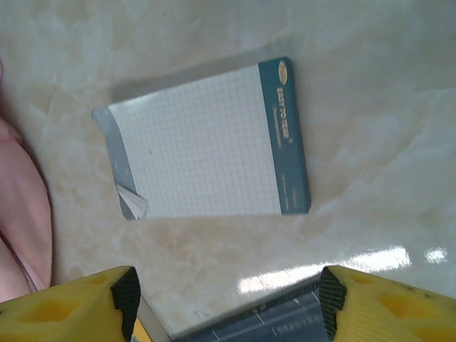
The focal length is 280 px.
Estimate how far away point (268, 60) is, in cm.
15.5
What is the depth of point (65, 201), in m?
0.284
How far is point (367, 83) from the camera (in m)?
0.150
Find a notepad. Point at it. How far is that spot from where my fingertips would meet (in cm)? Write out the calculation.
Where the fingertips would meet: pixel (230, 279), depth ≈ 9.3 cm
Notepad: pixel (206, 146), depth ≈ 18.5 cm
Forward = object depth - fingertip depth = 18.5 - 9.3 = 9.2 cm
Right of the fingertips ≈ -1.5 cm
Down from the fingertips ≈ -5.4 cm
Straight-line distance = √(forward² + right² + down²) = √(9.2² + (-1.5)² + (-5.4)²) = 10.8 cm
